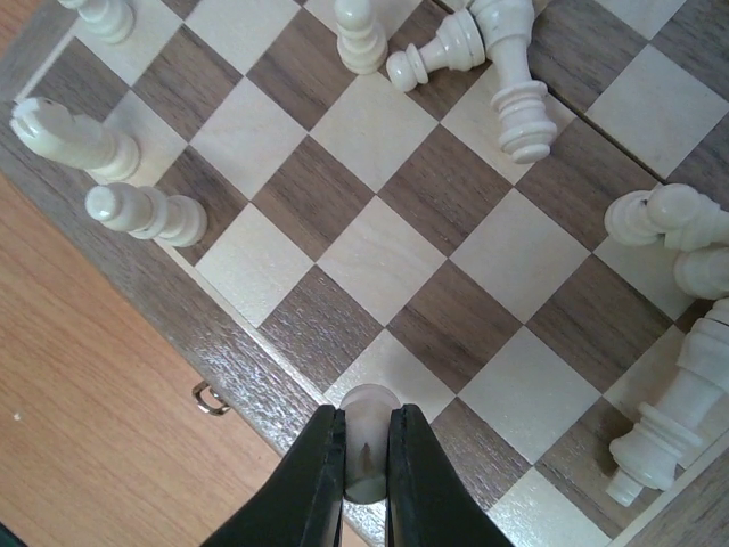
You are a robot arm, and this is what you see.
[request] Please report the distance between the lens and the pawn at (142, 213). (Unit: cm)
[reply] 12.0 centimeters or so.
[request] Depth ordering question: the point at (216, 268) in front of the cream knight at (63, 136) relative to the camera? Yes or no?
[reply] No.
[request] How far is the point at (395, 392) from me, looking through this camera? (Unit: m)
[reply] Looks like 0.141 meters.
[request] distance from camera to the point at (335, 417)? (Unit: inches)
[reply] Estimated at 3.2 inches.
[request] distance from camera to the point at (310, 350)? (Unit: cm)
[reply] That's 14.5 centimeters.
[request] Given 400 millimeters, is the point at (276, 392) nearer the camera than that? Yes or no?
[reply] Yes.
